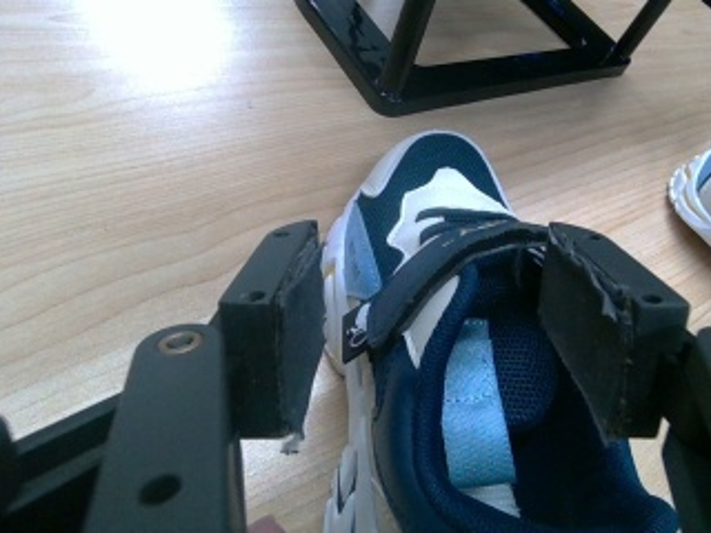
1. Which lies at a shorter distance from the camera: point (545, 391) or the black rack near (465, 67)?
Comparing point (545, 391) and the black rack near (465, 67), the smaller distance from the camera belongs to point (545, 391).
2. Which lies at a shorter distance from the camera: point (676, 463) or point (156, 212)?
Comparing point (676, 463) and point (156, 212), the smaller distance from the camera belongs to point (676, 463).
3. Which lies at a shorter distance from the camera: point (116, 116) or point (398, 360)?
Comparing point (116, 116) and point (398, 360), the smaller distance from the camera belongs to point (398, 360).
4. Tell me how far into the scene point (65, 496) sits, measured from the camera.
Point (65, 496) lies at roughly 6.5 centimetres from the camera.
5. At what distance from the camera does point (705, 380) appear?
Point (705, 380) is at a depth of 6.3 centimetres.
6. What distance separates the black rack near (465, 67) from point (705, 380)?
The actual distance between the black rack near (465, 67) and point (705, 380) is close to 31.2 centimetres.
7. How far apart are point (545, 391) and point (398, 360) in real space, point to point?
The direct distance between point (545, 391) and point (398, 360) works out to 5.6 centimetres.
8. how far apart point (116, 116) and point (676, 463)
The Euclidean distance from point (116, 116) to point (676, 463) measures 27.1 centimetres.
